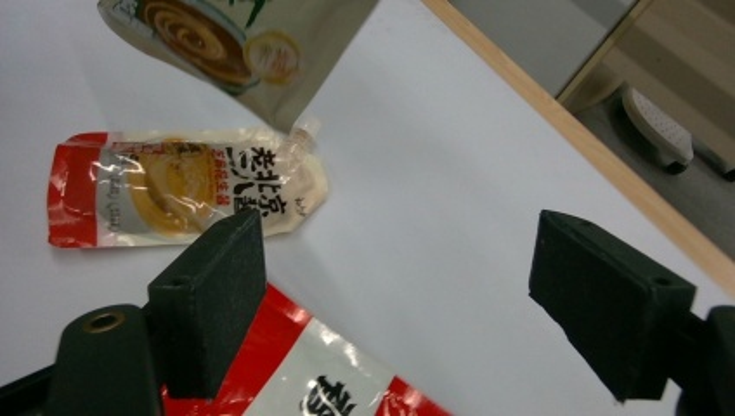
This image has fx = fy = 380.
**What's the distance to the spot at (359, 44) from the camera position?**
Seen from the camera, the spot at (359, 44) lies at a depth of 402 mm.

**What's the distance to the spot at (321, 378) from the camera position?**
Seen from the camera, the spot at (321, 378) lies at a depth of 199 mm.

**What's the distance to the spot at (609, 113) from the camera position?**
Seen from the camera, the spot at (609, 113) lies at a depth of 1690 mm.

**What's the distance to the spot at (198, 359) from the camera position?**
Seen from the camera, the spot at (198, 359) lies at a depth of 65 mm.

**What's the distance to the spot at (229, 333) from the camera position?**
Seen from the camera, the spot at (229, 333) lies at a depth of 76 mm.

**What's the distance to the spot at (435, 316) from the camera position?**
Seen from the camera, the spot at (435, 316) lies at a depth of 247 mm.

